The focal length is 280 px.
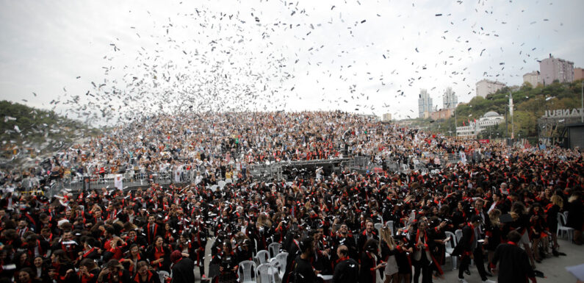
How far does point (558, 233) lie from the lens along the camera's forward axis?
8414 mm

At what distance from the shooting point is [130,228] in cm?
570

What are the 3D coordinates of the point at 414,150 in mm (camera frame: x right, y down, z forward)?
(9854, 708, 22547)

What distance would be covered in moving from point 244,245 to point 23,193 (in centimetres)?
1253

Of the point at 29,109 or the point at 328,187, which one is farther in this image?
the point at 29,109

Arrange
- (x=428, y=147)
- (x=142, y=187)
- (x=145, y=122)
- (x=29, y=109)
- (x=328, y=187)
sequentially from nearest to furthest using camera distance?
1. (x=328, y=187)
2. (x=142, y=187)
3. (x=428, y=147)
4. (x=145, y=122)
5. (x=29, y=109)

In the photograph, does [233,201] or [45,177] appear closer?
[233,201]

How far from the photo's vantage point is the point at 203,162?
18.3 metres

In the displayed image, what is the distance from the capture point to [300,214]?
7297 mm

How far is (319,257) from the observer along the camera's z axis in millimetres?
4824

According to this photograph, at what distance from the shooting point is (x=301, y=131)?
25.6 m

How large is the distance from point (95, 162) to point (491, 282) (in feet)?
69.0

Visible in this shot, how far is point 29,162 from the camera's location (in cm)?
1531

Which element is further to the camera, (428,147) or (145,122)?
(145,122)

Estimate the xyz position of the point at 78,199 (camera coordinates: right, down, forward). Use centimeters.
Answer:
(-806, 219, 1062)

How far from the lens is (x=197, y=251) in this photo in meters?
6.64

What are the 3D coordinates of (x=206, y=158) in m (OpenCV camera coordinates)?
(-6.14, 1.21, 20.05)

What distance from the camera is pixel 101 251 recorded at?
516 centimetres

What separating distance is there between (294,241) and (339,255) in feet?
3.53

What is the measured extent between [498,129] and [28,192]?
93.5 m

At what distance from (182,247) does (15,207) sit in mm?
6785

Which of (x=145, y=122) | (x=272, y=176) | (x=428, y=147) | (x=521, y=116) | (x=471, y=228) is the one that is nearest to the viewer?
(x=471, y=228)

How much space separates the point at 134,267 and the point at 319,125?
24376 mm
